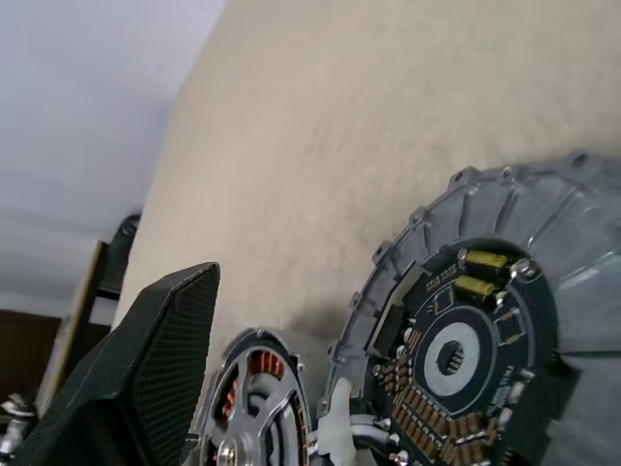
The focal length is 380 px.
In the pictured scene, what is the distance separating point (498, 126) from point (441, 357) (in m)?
0.07

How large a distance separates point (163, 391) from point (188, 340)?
0.045 ft

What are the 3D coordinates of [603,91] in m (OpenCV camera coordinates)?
(0.071, -0.034, 0.091)

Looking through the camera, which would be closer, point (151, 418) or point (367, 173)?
point (151, 418)

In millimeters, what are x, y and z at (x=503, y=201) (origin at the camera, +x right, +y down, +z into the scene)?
(44, -7, 86)

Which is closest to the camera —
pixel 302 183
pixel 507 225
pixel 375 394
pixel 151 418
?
pixel 151 418

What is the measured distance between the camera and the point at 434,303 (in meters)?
0.10

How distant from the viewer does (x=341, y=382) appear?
0.11 m

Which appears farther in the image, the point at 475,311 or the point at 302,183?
the point at 302,183

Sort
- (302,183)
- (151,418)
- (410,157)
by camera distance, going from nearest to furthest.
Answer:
(151,418)
(410,157)
(302,183)

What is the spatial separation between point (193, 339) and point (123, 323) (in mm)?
18

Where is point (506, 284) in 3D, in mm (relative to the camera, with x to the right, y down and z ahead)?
(42, 11, 81)

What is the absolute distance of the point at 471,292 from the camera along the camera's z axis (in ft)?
0.29

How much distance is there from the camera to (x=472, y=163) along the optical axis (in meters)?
0.12

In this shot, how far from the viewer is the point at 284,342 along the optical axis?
131 mm

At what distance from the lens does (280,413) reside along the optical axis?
0.13 m

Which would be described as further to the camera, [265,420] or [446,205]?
[265,420]

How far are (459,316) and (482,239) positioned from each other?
1.9 centimetres

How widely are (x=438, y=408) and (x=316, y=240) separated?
97mm

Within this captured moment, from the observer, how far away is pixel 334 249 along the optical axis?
0.528 feet

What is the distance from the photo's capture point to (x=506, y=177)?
8.6cm

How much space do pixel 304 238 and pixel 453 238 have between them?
9.5cm

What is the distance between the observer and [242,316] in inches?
8.52
